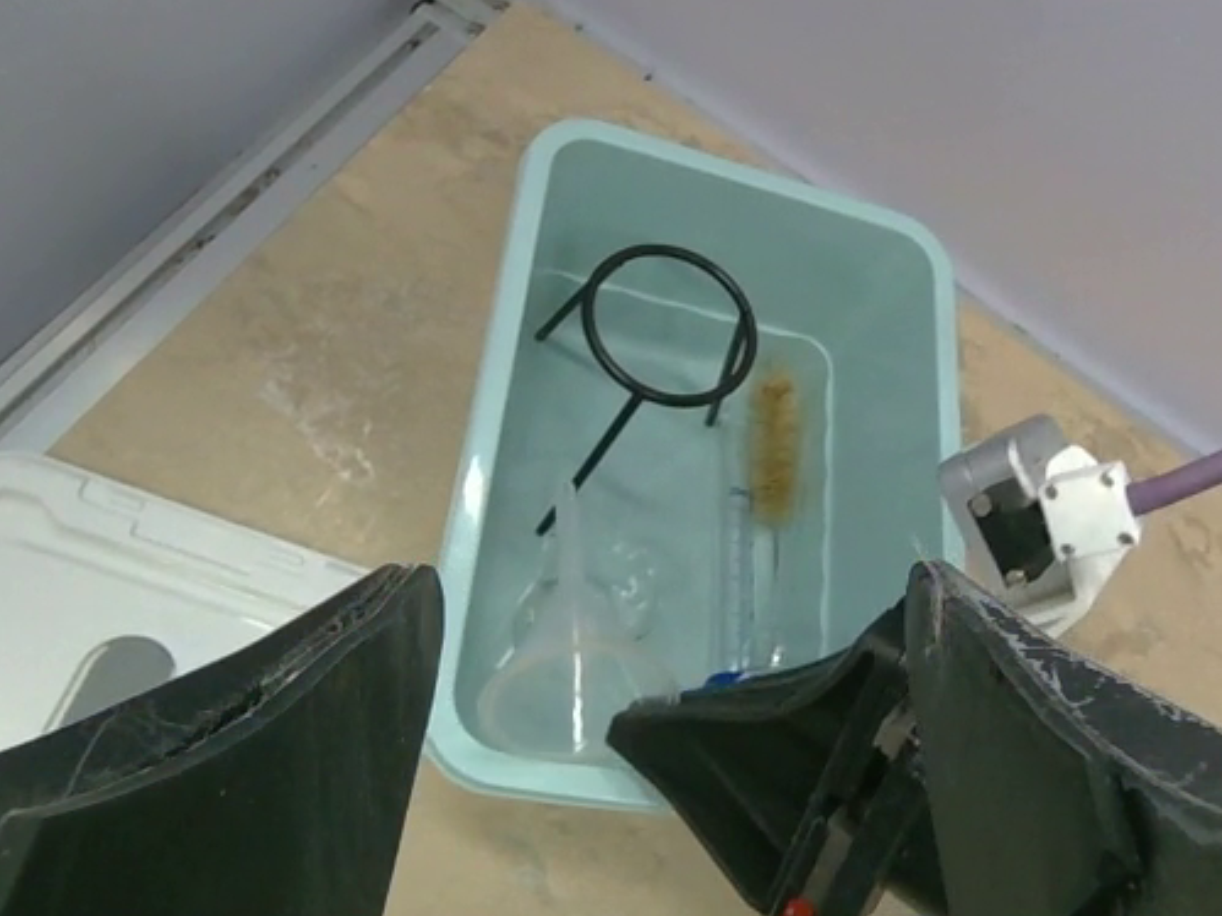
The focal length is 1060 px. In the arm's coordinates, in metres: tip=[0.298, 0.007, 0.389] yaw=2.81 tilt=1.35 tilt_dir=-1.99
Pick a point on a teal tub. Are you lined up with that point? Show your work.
Teal tub: pixel (836, 265)
Going straight down, the gripper lands at: (395, 851)
Offset right in the image ≈ 0.166 m
Offset up in the image ≈ 0.273 m
Image right, in the arm's axes = (cos(yaw), sin(yaw)) = (cos(2.81), sin(2.81)) = (-0.946, 0.326)
Image up, in the arm's axes = (-sin(yaw), cos(yaw)) = (-0.326, -0.946)
Move = offset right × image right + offset up × image up = 0.166 × (-0.946, 0.326) + 0.273 × (-0.326, -0.946) = (-0.246, -0.204) m
New position = tip + move = (0.298, 0.007) + (-0.246, -0.204) = (0.052, -0.197) m
Distance to move = √((-0.246)² + (-0.204)²) = 0.320 m
Lined up (within 0.02 m)? 0.320 ≥ 0.02, so no
